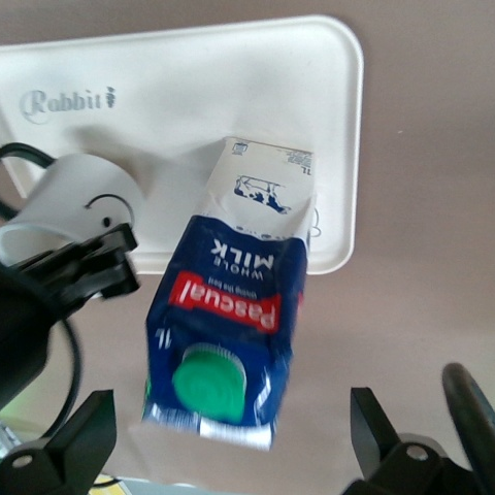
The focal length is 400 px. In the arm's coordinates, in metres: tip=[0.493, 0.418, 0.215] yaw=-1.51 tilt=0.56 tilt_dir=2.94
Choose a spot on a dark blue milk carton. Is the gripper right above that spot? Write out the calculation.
Dark blue milk carton: pixel (237, 279)
Where the gripper would land: (242, 351)
Gap right in the image ≈ -0.010 m
Gap up in the image ≈ 0.007 m
Image right, in the arm's axes = (cos(yaw), sin(yaw)) = (cos(-1.51), sin(-1.51)) = (0.061, -0.998)
Image up, in the arm's axes = (-sin(yaw), cos(yaw)) = (0.998, 0.061)
Move = gap right × image right + gap up × image up = -0.010 × (0.061, -0.998) + 0.007 × (0.998, 0.061) = (0.006, 0.010) m
Goal = tip + move = (0.493, 0.418) + (0.006, 0.010) = (0.499, 0.428) m
Distance to move = √(0.006² + 0.010²) = 0.012 m
Lined up (within 0.02 m)? 0.012 < 0.02, so yes
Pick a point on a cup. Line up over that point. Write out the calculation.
Cup: pixel (72, 201)
Where the gripper would land: (242, 351)
Gap right in the image ≈ -0.143 m
Gap up in the image ≈ 0.002 m
Image right, in the arm's axes = (cos(yaw), sin(yaw)) = (cos(-1.51), sin(-1.51)) = (0.061, -0.998)
Image up, in the arm's axes = (-sin(yaw), cos(yaw)) = (0.998, 0.061)
Move = gap right × image right + gap up × image up = -0.143 × (0.061, -0.998) + 0.002 × (0.998, 0.061) = (-0.007, 0.143) m
Goal = tip + move = (0.493, 0.418) + (-0.007, 0.143) = (0.486, 0.561) m
Distance to move = √((-0.007)² + 0.143²) = 0.143 m
Lined up before the move (within 0.02 m)? 0.143 ≥ 0.02, so no
